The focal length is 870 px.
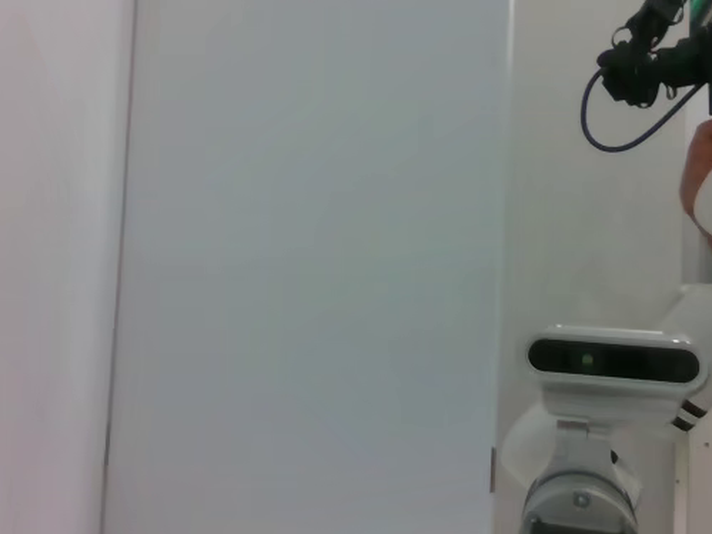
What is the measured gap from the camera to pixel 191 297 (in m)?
0.86

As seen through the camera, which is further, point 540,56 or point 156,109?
point 540,56

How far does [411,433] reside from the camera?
81.6cm

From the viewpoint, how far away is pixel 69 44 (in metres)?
0.78

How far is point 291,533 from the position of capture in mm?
835

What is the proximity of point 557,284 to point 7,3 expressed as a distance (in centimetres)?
100.1

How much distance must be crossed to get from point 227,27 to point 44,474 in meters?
0.45

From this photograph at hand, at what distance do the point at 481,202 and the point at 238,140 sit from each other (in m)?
0.25

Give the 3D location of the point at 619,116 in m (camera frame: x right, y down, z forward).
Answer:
(0.450, -0.257, 1.477)

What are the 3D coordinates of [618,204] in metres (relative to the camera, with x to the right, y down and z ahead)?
(0.445, -0.106, 1.468)

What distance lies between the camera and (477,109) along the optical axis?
0.82 m

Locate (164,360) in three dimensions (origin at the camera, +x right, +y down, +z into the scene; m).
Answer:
(-0.188, 0.092, 0.864)

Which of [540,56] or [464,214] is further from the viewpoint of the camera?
[540,56]

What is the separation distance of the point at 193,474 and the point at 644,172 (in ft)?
3.17

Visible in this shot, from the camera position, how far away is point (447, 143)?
32.38 inches

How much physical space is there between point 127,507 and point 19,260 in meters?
0.28

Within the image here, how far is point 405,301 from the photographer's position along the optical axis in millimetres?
823

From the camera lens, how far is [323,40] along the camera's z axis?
2.788 ft

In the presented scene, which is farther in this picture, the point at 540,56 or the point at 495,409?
the point at 540,56

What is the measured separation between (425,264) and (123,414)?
1.092 feet

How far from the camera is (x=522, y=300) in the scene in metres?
1.45
